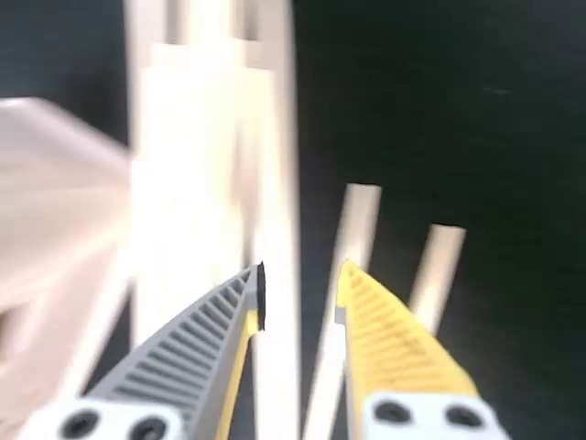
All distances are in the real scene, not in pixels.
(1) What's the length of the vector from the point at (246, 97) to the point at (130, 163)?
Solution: 5.2 centimeters.
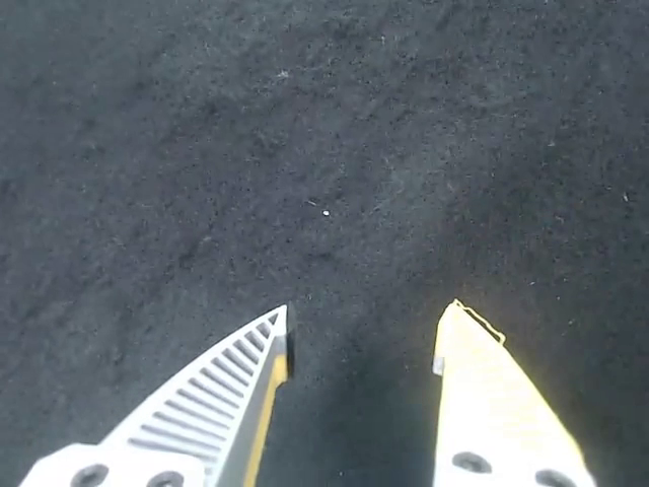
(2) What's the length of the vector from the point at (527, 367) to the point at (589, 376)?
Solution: 2.0 centimeters.
